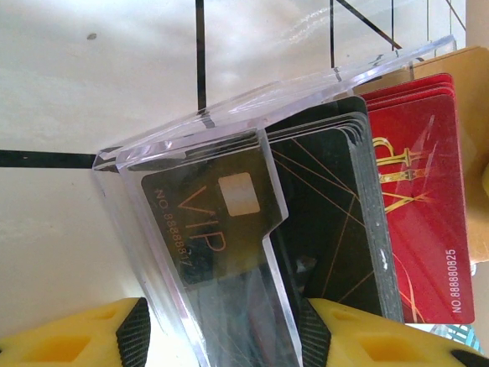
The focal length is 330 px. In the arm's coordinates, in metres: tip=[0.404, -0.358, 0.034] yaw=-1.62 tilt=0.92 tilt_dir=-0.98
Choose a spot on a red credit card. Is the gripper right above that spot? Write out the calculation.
Red credit card: pixel (443, 293)
Where the gripper would land: (174, 297)
Offset right in the picture ≈ 0.063 m
Offset up in the picture ≈ 0.000 m
Picture right, in the arm's axes = (cos(yaw), sin(yaw)) = (cos(-1.62), sin(-1.62)) = (-0.049, -0.999)
Picture up, in the arm's axes = (-sin(yaw), cos(yaw)) = (0.999, -0.049)
Move = offset right * picture right + offset up * picture up = 0.063 * (-0.049, -0.999) + 0.000 * (0.999, -0.049) = (-0.003, -0.063) m
Target = tip + move = (0.404, -0.358) + (-0.003, -0.063) = (0.401, -0.421) m
Distance to move = sqrt((-0.003)^2 + (-0.063)^2) = 0.063 m
Lined up (within 0.02 m)? 0.063 >= 0.02, so no
